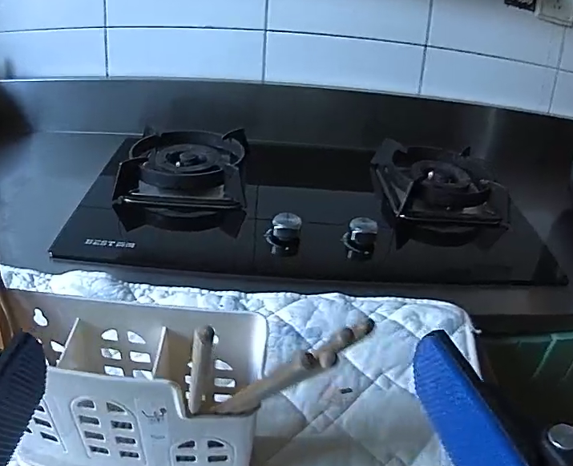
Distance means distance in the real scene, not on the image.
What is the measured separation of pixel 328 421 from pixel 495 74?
85.0 cm

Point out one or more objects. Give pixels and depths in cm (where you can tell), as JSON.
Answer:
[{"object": "black gas hob", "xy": [308, 210]}, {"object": "steel counter", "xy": [36, 170], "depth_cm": 82.1}, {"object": "white slotted utensil holder", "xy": [140, 399], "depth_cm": 27.1}]

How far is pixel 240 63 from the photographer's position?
95.3cm

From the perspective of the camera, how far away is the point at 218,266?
2.078 ft

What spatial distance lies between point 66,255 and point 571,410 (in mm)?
840

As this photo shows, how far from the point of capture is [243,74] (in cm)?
96.5

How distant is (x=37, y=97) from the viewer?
3.084 ft

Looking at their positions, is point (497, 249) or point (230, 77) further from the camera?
point (230, 77)

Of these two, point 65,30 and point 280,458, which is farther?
point 65,30

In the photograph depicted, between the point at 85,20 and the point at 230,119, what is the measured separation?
371 millimetres

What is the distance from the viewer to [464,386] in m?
0.097

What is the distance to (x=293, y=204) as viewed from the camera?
2.591 ft

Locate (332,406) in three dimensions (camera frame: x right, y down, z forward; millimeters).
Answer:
(44, 156, 428)

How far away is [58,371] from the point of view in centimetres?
25.6

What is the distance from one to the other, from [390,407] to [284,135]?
2.244ft

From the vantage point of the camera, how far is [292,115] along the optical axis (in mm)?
985

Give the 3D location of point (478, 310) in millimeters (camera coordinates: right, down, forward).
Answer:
(248, 101, 600)

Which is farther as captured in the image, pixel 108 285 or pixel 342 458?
pixel 108 285
